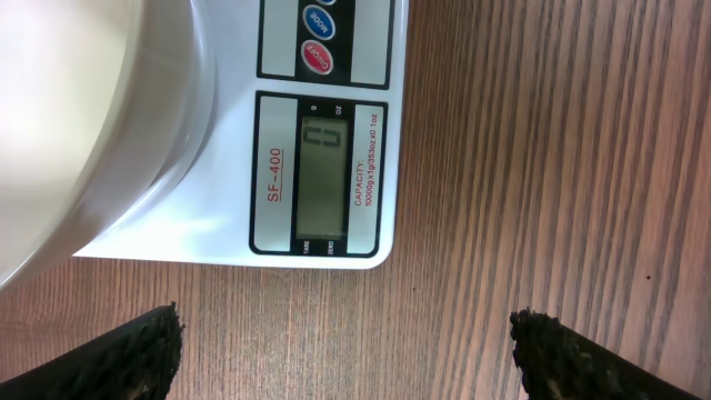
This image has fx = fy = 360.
[request] left or right of the jaws: the scale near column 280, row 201
Format: JSON
[reply] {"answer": "left"}
[request] How much more forward travel do the fingers need to be level with the scale? (Unit: cm) A rough figure will do. Format: JSON
[reply] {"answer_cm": 6}
